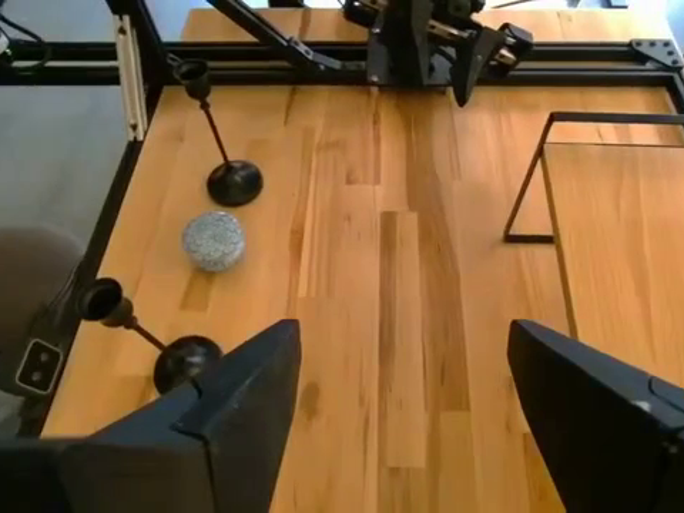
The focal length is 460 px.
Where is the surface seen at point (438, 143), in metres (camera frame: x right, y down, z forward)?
(0.126, -0.148, 0.597)

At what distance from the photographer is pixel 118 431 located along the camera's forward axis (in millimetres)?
60

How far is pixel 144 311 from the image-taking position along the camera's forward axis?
50.1cm

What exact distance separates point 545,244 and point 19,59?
0.785 m

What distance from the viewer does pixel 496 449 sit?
40.9cm

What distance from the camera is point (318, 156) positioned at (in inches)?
23.52

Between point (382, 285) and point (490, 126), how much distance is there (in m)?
0.281

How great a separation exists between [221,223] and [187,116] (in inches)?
9.08

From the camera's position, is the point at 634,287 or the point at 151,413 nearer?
the point at 151,413

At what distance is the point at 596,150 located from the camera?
38.9 cm

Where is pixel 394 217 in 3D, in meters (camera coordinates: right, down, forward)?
(0.062, -0.046, 0.543)

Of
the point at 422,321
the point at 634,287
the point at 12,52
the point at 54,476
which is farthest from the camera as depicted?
the point at 12,52

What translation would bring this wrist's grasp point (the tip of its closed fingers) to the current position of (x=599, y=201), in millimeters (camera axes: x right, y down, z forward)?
(193, -64, 255)

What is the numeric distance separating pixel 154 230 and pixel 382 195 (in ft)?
0.894

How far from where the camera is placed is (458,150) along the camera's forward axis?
0.590m

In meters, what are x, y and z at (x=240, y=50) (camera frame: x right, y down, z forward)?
(-0.149, -0.303, 0.686)

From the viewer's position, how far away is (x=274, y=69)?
0.667 metres

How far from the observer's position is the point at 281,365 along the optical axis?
0.089 metres

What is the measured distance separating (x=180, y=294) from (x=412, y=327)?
0.252 meters

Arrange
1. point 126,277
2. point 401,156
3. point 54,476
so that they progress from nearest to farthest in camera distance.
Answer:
point 54,476 < point 126,277 < point 401,156

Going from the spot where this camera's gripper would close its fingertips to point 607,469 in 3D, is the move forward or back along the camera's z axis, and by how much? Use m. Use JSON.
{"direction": "back", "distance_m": 0.040}

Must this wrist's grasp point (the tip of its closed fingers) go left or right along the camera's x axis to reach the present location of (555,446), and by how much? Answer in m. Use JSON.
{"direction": "right", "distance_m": 0.023}

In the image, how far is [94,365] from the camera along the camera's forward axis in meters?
0.475

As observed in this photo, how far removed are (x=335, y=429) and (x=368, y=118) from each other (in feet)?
1.320

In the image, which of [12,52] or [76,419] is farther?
[12,52]

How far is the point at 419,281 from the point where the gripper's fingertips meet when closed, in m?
0.397

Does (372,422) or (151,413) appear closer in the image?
(151,413)
